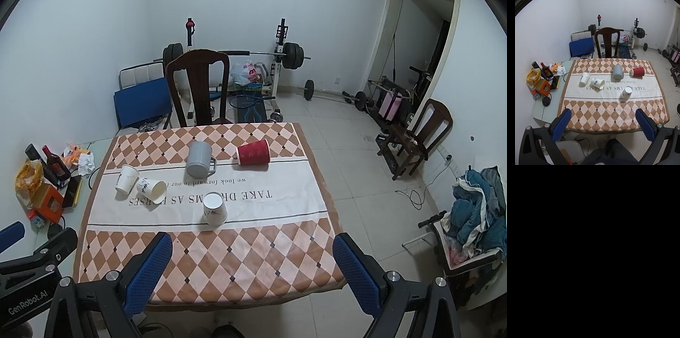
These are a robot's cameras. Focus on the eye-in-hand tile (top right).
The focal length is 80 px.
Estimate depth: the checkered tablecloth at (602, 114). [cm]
It's about 48.5 cm away.

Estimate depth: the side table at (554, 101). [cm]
It's about 57.0 cm away.

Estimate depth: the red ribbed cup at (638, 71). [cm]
It's about 59.8 cm away.

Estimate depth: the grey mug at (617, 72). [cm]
It's about 59.3 cm away.

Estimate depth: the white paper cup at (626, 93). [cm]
It's about 47.8 cm away.

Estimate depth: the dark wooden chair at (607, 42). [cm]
It's about 115.4 cm away.

